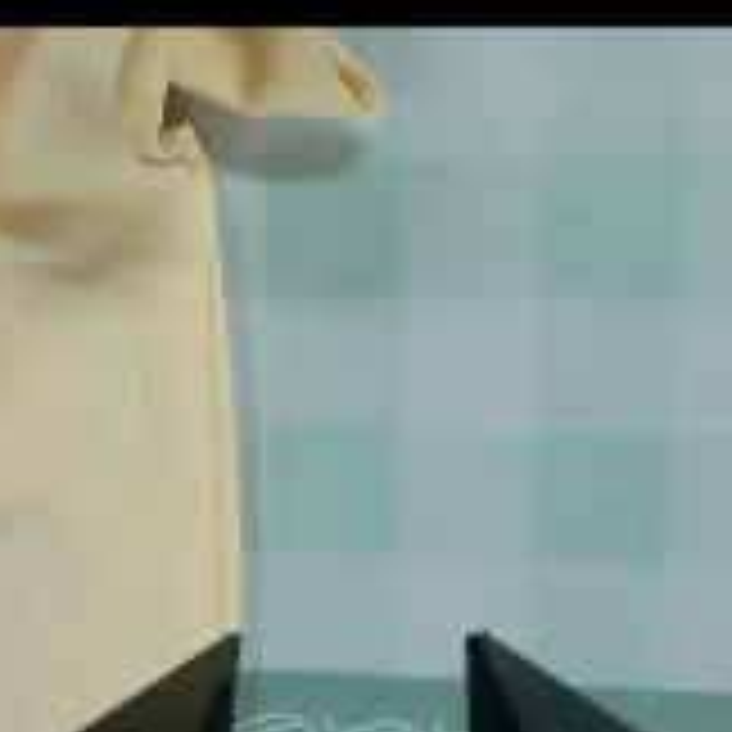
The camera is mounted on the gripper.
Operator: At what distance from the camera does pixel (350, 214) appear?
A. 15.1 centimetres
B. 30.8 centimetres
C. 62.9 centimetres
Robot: B. 30.8 centimetres
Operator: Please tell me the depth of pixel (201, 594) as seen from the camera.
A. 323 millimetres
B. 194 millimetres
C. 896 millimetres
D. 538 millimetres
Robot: A. 323 millimetres
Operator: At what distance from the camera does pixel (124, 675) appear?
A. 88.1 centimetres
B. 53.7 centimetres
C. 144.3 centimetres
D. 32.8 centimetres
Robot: D. 32.8 centimetres
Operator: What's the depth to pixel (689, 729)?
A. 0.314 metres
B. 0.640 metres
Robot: A. 0.314 metres
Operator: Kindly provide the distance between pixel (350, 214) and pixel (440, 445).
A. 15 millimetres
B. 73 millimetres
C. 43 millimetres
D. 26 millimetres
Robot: B. 73 millimetres
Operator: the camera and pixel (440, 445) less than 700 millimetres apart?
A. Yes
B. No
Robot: A. Yes
